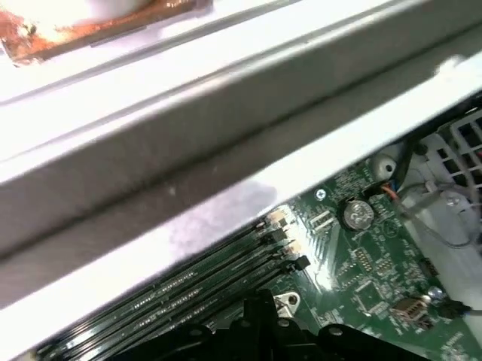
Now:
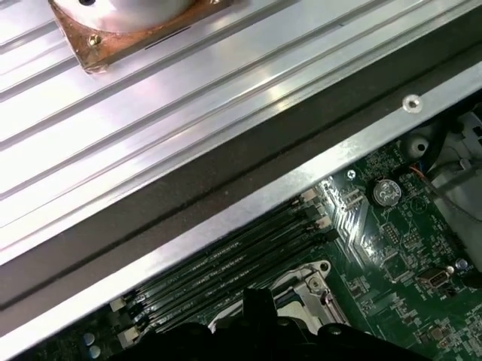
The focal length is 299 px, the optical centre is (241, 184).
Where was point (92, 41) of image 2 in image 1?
[24, 30]
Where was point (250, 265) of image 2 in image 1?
[206, 301]
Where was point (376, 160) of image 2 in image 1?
[346, 179]
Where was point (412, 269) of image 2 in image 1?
[386, 300]
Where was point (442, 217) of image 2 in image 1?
[413, 242]
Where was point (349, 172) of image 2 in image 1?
[319, 192]
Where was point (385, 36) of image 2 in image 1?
hidden
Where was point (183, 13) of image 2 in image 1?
[138, 11]
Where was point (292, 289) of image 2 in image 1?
hidden
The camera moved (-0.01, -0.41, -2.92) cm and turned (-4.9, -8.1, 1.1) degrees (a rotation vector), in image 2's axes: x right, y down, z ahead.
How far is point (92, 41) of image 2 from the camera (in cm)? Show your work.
Same point in image 1: (24, 30)
Lens distortion: small
With the camera's turn undone = (24, 30) rotated by (4.9, 8.1, -1.1) degrees = (72, 15)
Shift in y = 15 - 41 = -26 px
Pixels from centre = 15 - 184 = -169 px
Depth = (focal length * move down - pixels from centre * move ahead) / shift = (299 * (-0.41) - (-169) * (-2.92)) / (-26) = (-122.59 - 493.48) / (-26) = -616.07 / (-26) = 23.7 cm
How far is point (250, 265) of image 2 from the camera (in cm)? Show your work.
Same point in image 1: (206, 301)
Lens distortion: small
With the camera's turn undone = (206, 301) rotated by (4.9, 8.1, -1.1) degrees = (251, 272)
Shift in y = 272 - 265 = 7 px, too small to triangulate
Estimated depth: about 20.9 cm
